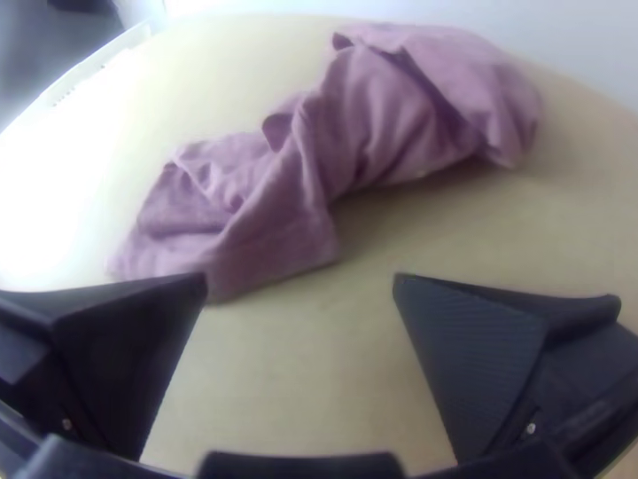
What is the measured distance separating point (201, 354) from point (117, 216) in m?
0.134

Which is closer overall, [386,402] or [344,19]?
[386,402]

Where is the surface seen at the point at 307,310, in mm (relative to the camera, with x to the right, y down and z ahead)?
(-5, 35, 145)

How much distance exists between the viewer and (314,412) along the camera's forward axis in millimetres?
119

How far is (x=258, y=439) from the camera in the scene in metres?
0.113

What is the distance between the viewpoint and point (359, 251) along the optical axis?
6.26 inches

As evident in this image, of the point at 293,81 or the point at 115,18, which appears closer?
the point at 293,81

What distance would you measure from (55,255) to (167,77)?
0.270 m

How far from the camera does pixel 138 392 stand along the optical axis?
0.063 metres

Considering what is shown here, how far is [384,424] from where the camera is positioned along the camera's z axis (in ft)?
0.368

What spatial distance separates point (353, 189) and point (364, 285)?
0.054 metres

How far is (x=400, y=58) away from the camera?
0.155 metres

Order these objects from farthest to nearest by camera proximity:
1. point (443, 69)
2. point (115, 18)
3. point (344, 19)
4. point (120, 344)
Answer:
1. point (115, 18)
2. point (344, 19)
3. point (443, 69)
4. point (120, 344)

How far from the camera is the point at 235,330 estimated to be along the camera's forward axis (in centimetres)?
14.3

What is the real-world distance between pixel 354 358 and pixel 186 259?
0.327 ft

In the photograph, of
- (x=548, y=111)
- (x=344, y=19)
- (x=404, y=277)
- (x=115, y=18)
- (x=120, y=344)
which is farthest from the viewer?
(x=115, y=18)

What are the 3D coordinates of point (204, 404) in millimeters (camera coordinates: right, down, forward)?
(-53, 81, 123)

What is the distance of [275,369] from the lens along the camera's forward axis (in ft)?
0.430

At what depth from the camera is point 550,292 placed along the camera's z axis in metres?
0.128

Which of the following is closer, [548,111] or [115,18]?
[548,111]

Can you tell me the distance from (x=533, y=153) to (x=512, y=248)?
3.65 inches

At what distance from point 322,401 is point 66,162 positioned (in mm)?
365

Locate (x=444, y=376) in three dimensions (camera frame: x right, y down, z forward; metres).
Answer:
(0.038, 0.042, 0.080)
